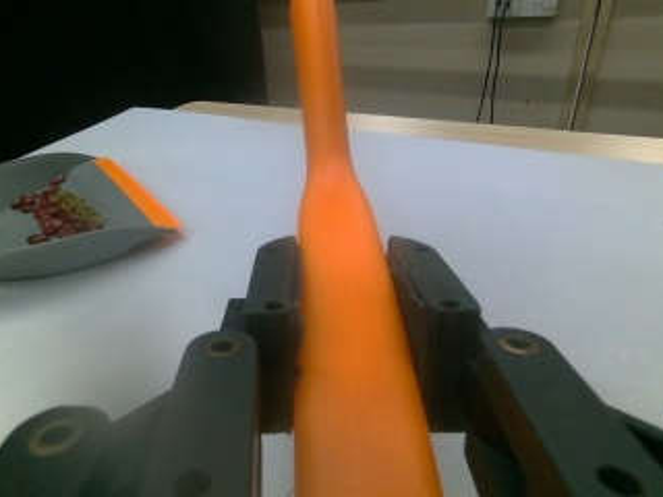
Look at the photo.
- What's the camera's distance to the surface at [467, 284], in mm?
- 236 mm
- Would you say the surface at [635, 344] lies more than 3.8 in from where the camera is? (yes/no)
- Yes
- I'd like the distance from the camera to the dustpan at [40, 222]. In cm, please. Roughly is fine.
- 32 cm
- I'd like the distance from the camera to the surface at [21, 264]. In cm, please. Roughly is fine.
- 25 cm
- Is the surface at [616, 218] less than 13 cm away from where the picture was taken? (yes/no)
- No
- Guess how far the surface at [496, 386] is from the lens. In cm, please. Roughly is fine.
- 7 cm
